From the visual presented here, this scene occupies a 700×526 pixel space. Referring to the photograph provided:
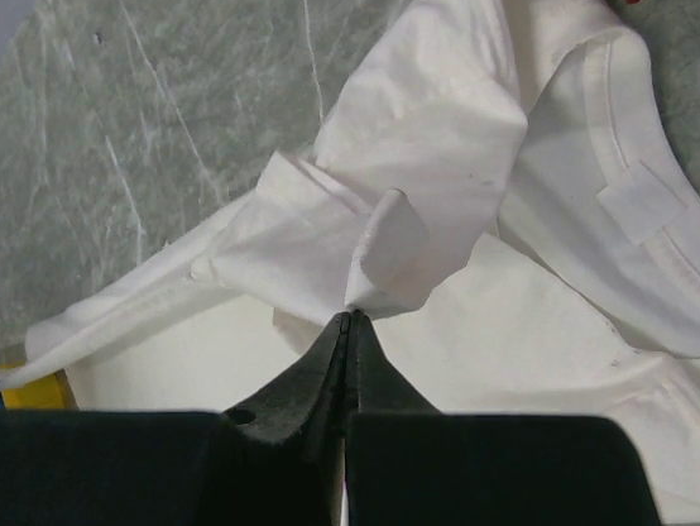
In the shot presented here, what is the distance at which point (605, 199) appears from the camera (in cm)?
23.4

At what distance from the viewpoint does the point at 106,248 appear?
0.51 m

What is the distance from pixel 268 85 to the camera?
13.72 inches

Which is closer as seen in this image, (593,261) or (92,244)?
(593,261)

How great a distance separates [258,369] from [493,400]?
197 mm

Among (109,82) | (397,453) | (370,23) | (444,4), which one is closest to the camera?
(397,453)

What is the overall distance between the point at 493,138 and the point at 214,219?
25.5cm

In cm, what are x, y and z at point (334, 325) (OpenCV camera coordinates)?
(-0.4, 1.7, 13.3)

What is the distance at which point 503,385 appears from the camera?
28.2 cm

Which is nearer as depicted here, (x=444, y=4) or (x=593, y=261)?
(x=444, y=4)

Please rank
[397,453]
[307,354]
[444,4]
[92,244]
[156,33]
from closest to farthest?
[397,453], [307,354], [444,4], [156,33], [92,244]

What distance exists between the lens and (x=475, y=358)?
29.0cm

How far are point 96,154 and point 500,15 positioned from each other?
1.397ft

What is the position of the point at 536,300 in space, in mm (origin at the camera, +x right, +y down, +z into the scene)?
(100, 20, 262)

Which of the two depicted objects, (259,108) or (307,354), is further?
(259,108)

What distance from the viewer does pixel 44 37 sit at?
51.4 centimetres

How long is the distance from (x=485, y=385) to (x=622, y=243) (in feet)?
0.36

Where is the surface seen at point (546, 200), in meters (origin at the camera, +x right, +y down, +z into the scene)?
(0.101, -0.032, 0.251)

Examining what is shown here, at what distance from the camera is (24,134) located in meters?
0.58

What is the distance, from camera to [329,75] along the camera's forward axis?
0.32m

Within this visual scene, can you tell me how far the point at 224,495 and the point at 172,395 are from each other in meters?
0.49

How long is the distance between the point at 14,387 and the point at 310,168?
518 mm

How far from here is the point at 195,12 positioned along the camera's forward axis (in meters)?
0.38
